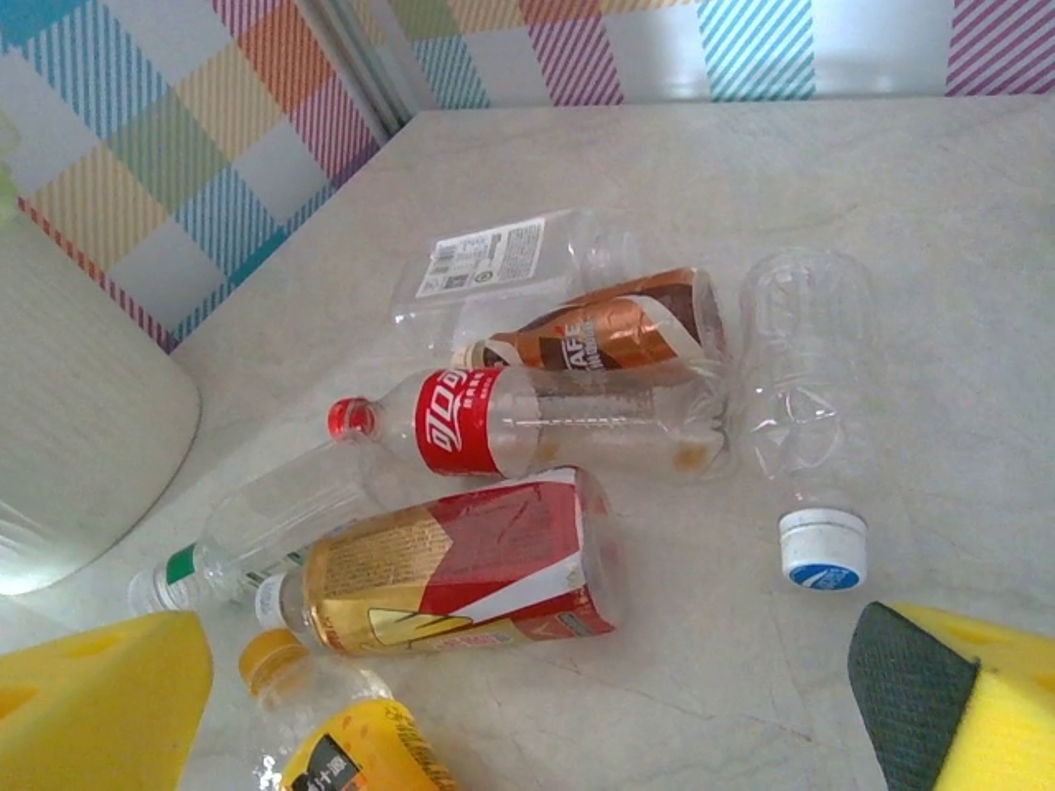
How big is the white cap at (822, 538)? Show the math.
Real span ≈ 3.2 cm
Opposite edges: (822, 508), (822, 589)
Apparent span = 589 - 508 = 81 px
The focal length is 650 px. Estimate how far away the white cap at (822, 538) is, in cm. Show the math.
Depth = focal length * real span / apparent span = 650 * 3.2 / 81 = 25.7 cm
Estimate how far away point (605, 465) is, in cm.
32.9
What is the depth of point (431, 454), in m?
0.352
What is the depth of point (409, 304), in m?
0.433
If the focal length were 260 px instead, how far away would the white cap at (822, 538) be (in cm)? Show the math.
Depth = focal length * real span / apparent span = 260 * 3.2 / 81 = 10.3 cm
